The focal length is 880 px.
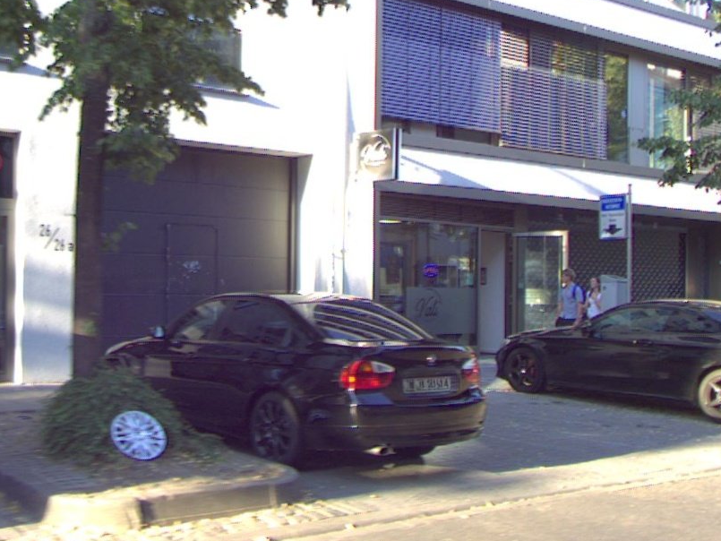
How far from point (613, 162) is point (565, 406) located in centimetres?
1008

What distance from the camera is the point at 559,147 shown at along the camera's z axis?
19.5 m

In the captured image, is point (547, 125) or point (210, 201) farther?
point (547, 125)

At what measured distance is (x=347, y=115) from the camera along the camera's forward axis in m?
15.5

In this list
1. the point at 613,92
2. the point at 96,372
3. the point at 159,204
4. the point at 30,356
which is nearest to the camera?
the point at 96,372

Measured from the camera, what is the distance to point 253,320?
8105 millimetres

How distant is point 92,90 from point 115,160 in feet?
2.04

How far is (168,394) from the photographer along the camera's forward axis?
6884mm

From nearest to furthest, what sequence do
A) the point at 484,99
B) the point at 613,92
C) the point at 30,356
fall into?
the point at 30,356
the point at 484,99
the point at 613,92

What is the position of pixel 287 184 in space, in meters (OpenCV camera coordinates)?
(-1.27, -1.42, 15.29)

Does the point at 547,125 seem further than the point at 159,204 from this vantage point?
Yes

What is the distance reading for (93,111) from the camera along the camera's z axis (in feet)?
23.0

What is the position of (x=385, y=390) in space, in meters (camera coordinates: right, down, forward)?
(0.17, 0.90, 7.03)

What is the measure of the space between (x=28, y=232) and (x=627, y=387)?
8229 millimetres

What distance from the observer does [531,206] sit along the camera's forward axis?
66.6ft

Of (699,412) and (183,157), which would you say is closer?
(699,412)

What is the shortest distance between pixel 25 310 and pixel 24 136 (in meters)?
2.32

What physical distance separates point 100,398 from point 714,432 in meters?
6.98

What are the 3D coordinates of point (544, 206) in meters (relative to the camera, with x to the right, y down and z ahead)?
(3.89, -1.35, 20.67)

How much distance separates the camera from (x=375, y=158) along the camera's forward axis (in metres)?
15.0

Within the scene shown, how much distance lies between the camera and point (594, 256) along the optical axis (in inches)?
1083

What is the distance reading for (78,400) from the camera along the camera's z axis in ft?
21.7

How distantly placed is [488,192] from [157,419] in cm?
1203
